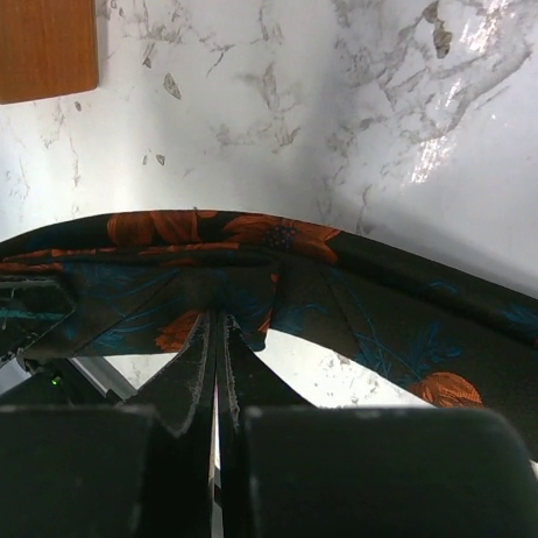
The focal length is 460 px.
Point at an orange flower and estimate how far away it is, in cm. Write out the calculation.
Location: (274, 232)
Endpoints: (230, 222), (326, 244)
Apparent size = √((326 - 230)² + (244 - 222)²) = 98 px
Physical size ≈ 3.2 cm
Depth = focal length · physical size / apparent size = 460 · 3.2 / 98 = 15.0 cm
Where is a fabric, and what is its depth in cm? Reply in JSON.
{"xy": [462, 340], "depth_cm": 12.4}
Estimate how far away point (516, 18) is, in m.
0.100
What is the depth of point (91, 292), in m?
0.142
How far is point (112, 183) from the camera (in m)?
0.238
